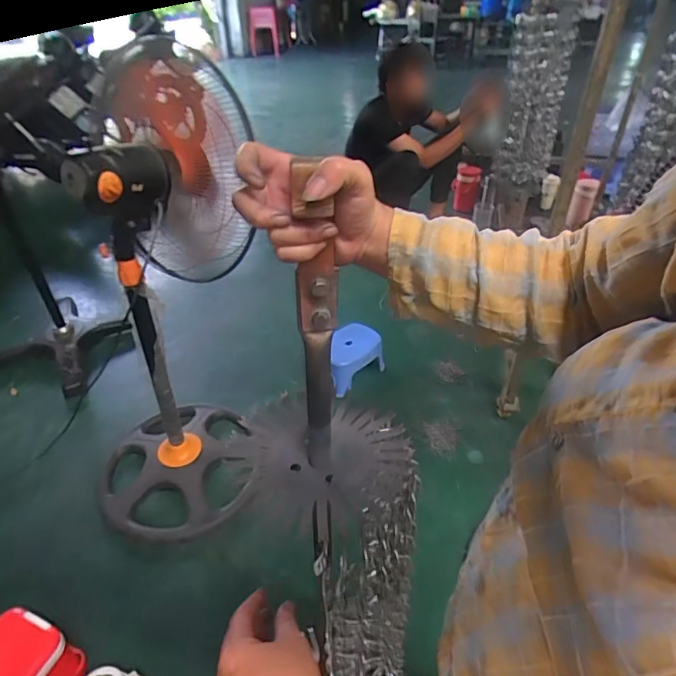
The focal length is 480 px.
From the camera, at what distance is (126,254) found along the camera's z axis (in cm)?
100.3

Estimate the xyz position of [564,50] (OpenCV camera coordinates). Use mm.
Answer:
(844, -1071, 1771)

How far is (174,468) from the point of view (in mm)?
1342

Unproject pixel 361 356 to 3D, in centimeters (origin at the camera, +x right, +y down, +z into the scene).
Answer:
(8.2, 6.4, 167.0)

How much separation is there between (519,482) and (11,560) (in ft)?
4.334

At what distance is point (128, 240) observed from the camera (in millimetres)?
980

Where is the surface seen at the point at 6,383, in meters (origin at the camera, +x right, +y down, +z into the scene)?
(-1.193, 0.165, 1.712)

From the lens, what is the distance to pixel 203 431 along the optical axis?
4.764ft

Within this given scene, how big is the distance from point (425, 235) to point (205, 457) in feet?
3.884

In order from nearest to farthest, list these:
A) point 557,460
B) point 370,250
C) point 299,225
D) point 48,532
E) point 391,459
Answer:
point 557,460 < point 299,225 < point 370,250 < point 391,459 < point 48,532

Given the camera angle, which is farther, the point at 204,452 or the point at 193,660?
the point at 204,452

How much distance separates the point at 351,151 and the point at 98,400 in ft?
4.658

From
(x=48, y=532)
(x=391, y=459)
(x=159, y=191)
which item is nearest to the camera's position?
(x=391, y=459)

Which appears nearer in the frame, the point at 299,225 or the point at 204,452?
the point at 299,225

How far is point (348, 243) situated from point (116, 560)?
1171mm

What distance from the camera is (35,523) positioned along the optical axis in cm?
121.1

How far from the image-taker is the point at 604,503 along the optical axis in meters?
0.217

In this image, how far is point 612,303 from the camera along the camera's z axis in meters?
0.320

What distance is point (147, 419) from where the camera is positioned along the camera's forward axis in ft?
5.013

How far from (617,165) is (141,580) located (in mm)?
2612

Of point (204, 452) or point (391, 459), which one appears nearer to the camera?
point (391, 459)

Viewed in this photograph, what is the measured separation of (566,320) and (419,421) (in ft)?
4.062

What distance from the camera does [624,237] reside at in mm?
301
